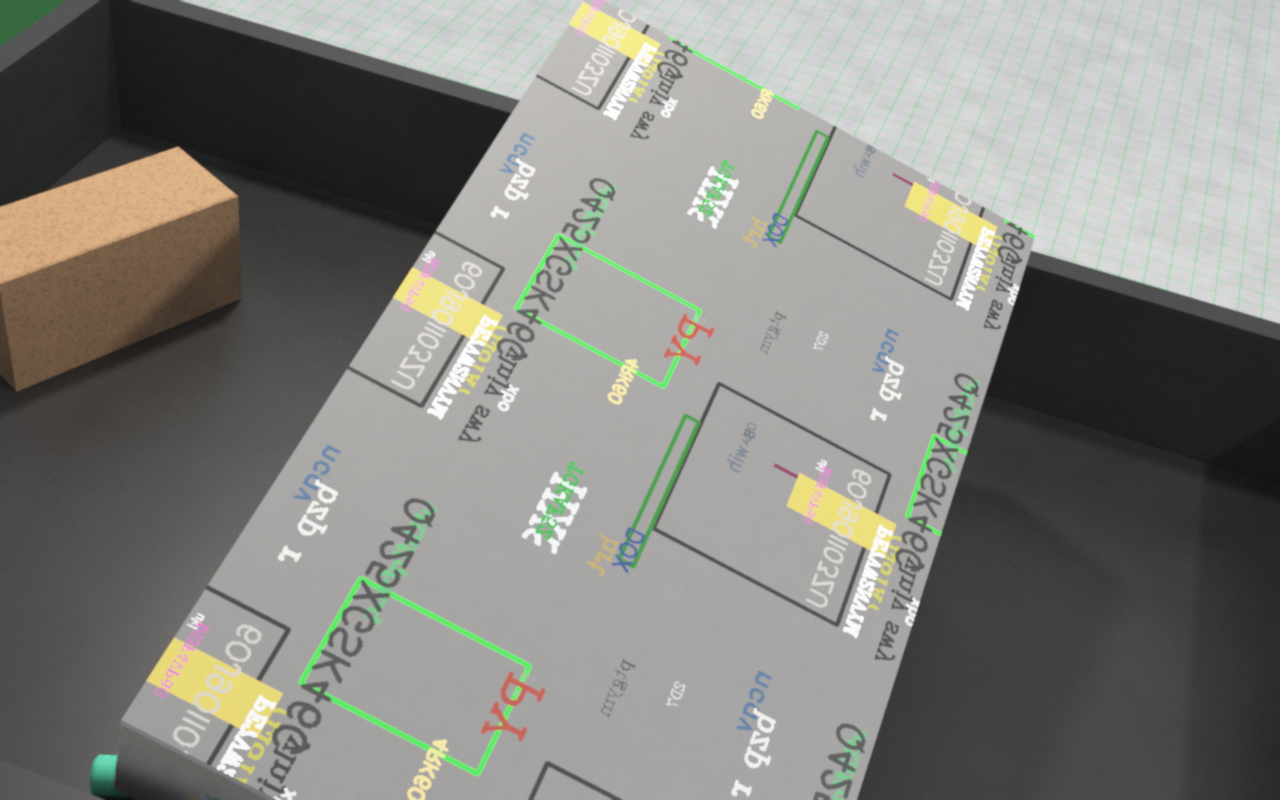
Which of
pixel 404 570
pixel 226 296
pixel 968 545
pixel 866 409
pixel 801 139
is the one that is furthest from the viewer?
pixel 226 296

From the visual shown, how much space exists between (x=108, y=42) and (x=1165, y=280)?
1.497 metres

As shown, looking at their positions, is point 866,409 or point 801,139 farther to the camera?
point 801,139

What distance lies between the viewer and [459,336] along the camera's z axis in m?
0.491

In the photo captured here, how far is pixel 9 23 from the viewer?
1.499 m

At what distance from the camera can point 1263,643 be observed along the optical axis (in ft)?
2.036

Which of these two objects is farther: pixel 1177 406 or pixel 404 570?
pixel 1177 406

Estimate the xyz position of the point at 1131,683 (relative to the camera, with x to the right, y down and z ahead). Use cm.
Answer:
(18.5, 10.7, 59.6)

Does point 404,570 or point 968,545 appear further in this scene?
point 968,545

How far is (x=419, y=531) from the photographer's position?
0.454 m

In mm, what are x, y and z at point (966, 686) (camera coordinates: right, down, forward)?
(120, 106, 583)

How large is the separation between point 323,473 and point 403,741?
0.268ft

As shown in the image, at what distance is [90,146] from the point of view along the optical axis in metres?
0.759

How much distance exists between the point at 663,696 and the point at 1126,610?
25.3cm

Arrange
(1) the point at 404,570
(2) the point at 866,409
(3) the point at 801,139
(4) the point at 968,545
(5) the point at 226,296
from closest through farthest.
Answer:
(1) the point at 404,570 → (2) the point at 866,409 → (3) the point at 801,139 → (4) the point at 968,545 → (5) the point at 226,296

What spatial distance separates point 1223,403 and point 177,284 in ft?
1.464

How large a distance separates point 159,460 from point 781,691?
280 mm

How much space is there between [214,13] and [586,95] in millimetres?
260

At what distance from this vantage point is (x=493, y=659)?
0.441m

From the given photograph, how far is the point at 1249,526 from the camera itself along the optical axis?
0.671m

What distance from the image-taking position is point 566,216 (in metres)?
0.528

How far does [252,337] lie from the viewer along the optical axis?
676mm

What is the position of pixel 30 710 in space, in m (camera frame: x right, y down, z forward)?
(-0.201, 0.102, 0.521)
